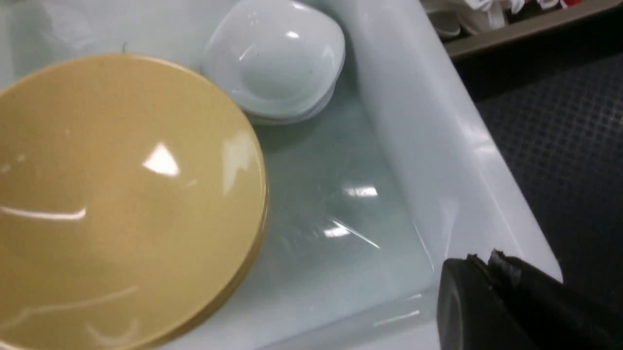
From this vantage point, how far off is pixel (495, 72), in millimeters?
Roughly 475 mm
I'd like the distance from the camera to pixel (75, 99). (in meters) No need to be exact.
Roughly 0.34 m
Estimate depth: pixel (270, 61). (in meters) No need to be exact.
Roughly 0.44 m
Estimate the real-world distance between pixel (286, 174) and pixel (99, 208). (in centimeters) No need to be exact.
Roughly 17 cm
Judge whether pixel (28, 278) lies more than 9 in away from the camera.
Yes
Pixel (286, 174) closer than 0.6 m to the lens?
Yes
